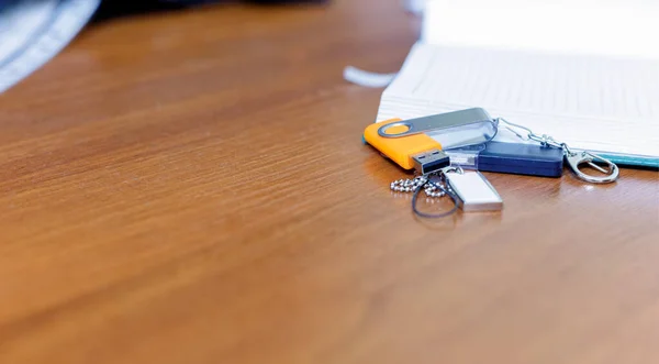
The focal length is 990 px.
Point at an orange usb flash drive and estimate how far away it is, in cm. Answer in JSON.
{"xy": [425, 145], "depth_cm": 45.3}
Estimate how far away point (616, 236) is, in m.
0.406
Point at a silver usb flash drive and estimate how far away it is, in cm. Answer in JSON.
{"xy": [473, 191], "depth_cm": 42.8}
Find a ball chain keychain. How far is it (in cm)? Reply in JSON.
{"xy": [428, 189], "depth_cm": 43.8}
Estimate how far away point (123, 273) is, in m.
0.390
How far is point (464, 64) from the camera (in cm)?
56.1
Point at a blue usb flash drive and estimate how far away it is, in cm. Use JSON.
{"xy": [510, 158], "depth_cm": 45.0}
